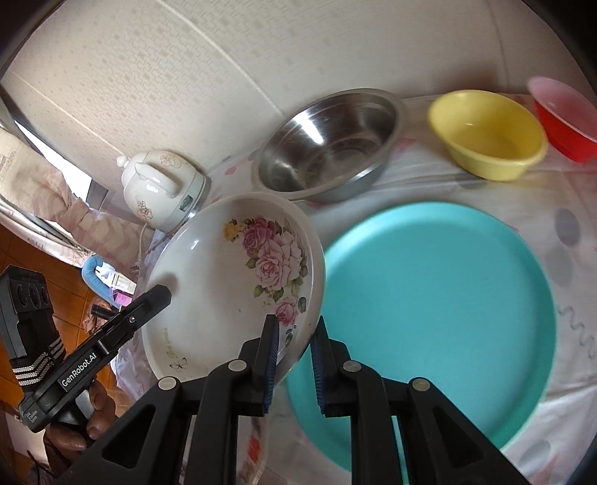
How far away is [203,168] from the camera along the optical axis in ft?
1.55

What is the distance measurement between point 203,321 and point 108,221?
62.6 centimetres

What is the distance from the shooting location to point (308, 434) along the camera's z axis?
0.13 metres

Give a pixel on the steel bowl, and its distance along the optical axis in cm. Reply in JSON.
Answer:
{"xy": [328, 146], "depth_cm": 26.1}

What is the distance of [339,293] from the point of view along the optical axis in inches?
6.97

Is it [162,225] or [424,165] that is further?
[162,225]

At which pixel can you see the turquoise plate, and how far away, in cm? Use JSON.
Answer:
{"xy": [440, 317], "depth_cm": 12.6}

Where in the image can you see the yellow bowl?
(485, 134)

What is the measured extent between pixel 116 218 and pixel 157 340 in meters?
0.65

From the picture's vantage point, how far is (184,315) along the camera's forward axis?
0.529 ft

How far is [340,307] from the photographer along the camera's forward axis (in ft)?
0.56

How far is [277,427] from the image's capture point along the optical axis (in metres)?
0.15

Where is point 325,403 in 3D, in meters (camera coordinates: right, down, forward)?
(0.010, 0.047, 0.065)

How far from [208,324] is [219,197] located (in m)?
0.27

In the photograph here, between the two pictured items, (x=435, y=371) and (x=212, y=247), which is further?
(x=212, y=247)

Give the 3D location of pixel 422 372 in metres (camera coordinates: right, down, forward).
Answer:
(0.082, 0.072, 0.118)

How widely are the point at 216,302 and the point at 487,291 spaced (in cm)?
19.2

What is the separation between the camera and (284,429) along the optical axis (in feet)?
0.49

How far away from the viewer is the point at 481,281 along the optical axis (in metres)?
0.12

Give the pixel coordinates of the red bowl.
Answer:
(563, 119)
